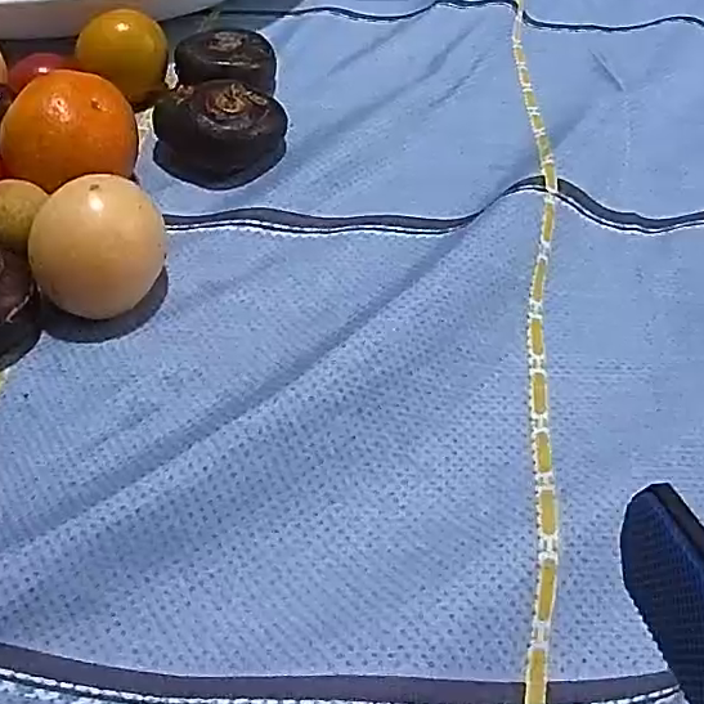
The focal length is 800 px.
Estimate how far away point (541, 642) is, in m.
0.149
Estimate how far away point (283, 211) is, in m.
0.261
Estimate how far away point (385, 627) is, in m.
0.153
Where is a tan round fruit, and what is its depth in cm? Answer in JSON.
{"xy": [98, 234], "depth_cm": 21.1}
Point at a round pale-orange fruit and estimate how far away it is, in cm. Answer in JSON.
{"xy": [70, 124], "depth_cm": 24.0}
